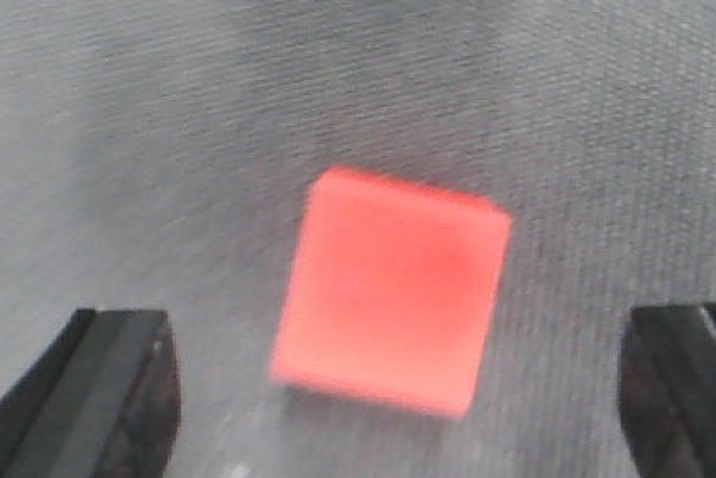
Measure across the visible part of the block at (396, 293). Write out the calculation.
Physical span ≈ 3.6 cm
Endpoints: (293, 270), (491, 314)
Span in the image = √((491 − 293)² + (314 − 270)²) = 203 px
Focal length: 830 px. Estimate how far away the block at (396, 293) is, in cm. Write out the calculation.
Depth = focal length × physical span / span in the image = 830 × 3.6 / 203 = 14.7 cm
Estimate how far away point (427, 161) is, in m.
0.171
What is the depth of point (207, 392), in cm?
17.0
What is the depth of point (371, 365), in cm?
14.9
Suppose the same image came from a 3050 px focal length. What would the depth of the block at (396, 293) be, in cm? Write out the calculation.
Depth = focal length × physical span / span in the image = 3050 × 3.6 / 203 = 54.1 cm
